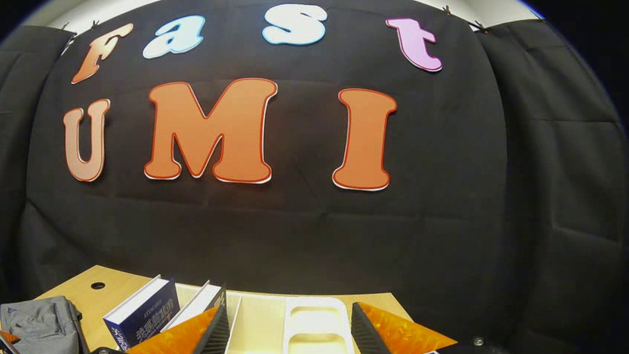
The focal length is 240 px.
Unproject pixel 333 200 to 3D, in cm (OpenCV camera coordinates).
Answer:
(5.1, 6.8, 61.5)

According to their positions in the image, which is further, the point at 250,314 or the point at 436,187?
the point at 436,187

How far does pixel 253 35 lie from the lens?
56.5 cm

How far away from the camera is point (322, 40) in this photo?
22.99 inches

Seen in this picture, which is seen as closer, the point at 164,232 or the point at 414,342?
the point at 414,342

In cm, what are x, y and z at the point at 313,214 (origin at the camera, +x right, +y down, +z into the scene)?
(-0.1, 11.0, 61.4)

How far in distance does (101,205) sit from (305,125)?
721 millimetres

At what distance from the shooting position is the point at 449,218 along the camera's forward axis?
0.659 m

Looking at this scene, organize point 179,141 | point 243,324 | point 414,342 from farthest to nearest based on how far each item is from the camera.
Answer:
point 179,141, point 243,324, point 414,342

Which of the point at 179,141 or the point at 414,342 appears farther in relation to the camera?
the point at 179,141

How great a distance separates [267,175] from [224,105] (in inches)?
9.39

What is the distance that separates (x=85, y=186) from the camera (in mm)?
534

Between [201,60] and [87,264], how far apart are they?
97.5 centimetres

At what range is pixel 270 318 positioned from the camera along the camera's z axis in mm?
350

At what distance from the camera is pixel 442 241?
66.2cm

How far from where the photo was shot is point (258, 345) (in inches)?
13.67

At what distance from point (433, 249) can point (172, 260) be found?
827 mm

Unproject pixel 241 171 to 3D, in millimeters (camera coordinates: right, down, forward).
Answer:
(-182, -19, 581)

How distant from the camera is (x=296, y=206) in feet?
1.992

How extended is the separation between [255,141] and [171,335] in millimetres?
539

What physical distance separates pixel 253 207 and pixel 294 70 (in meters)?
0.430

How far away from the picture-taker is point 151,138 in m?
0.551

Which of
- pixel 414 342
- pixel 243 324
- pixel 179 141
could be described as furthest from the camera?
pixel 179 141
